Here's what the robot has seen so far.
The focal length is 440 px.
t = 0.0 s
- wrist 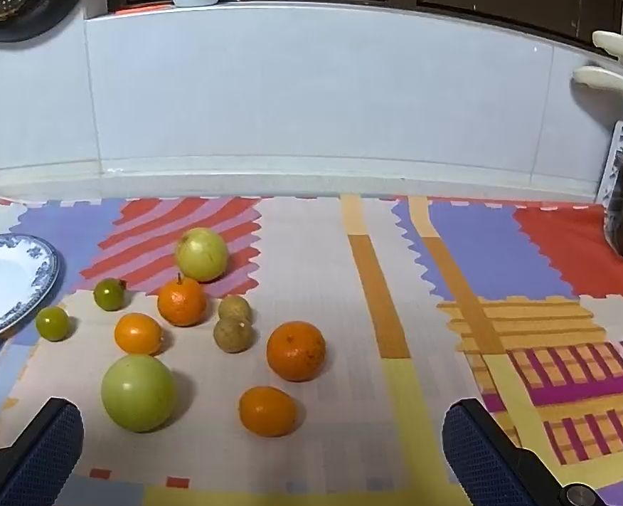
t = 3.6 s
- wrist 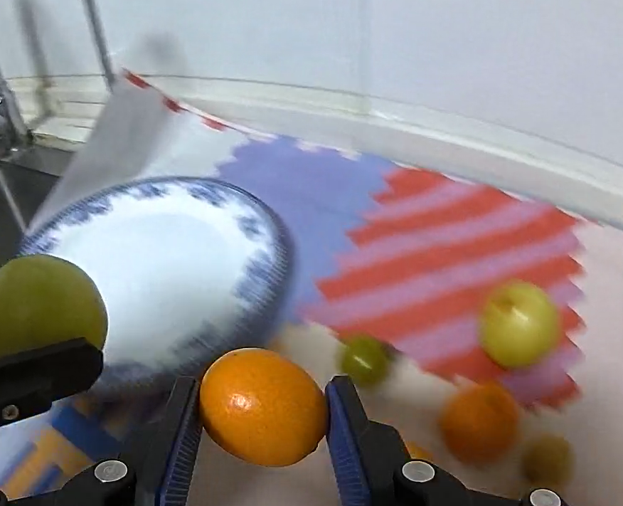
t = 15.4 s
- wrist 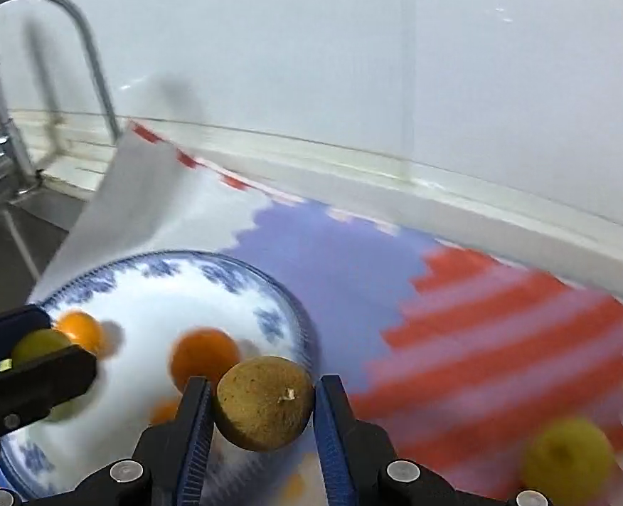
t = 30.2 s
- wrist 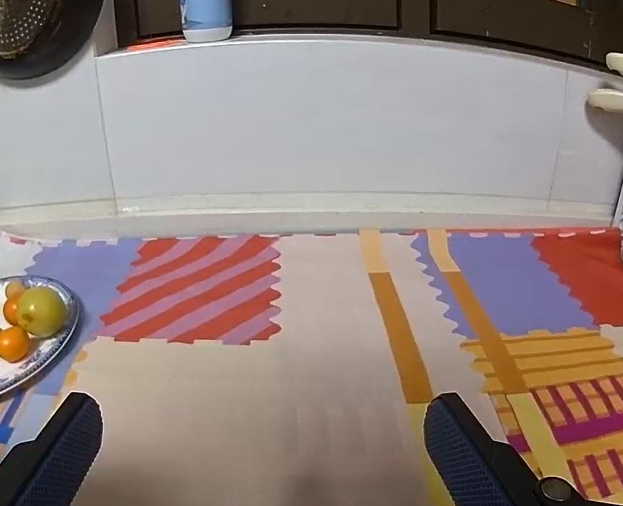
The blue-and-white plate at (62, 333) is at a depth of 36 cm.
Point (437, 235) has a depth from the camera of 55 cm.
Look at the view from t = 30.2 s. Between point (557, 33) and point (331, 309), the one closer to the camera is point (331, 309).
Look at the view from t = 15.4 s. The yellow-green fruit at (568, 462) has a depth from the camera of 16 cm.
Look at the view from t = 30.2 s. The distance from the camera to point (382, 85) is 48 cm.
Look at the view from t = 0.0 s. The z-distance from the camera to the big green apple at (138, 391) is 24 cm.
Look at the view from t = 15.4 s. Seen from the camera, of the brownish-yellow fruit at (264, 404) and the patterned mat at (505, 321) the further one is the patterned mat.
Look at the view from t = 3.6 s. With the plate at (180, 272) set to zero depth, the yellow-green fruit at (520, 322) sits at -9 cm.
